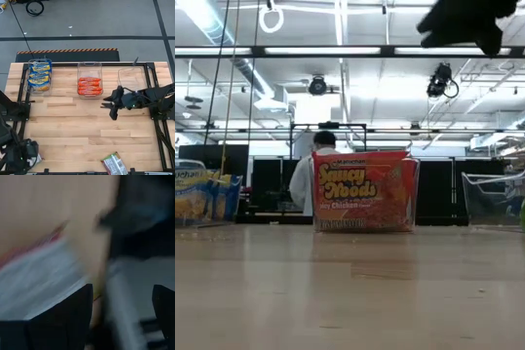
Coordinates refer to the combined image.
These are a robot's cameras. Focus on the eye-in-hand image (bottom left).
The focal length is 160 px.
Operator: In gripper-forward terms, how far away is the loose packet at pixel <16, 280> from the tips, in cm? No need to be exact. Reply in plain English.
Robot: In the pointing direction, the distance still to close between the jaws and the loose packet at pixel <16, 280> is 8 centimeters.
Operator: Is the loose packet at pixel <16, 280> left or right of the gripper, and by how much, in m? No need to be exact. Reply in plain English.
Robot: The TCP must translate sideways to align with the loose packet at pixel <16, 280>, by 0.13 meters left.
